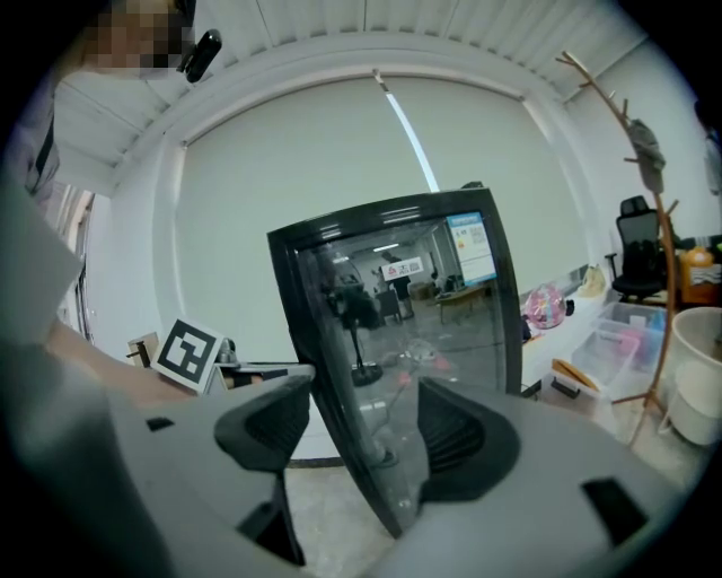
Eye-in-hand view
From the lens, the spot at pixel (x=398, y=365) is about 7.1 inches away.
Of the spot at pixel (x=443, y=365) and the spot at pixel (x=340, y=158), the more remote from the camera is the spot at pixel (x=340, y=158).
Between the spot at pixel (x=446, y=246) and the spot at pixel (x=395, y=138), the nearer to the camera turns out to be the spot at pixel (x=446, y=246).
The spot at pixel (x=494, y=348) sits 9.5 inches from the camera.
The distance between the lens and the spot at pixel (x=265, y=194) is 32.8 inches.
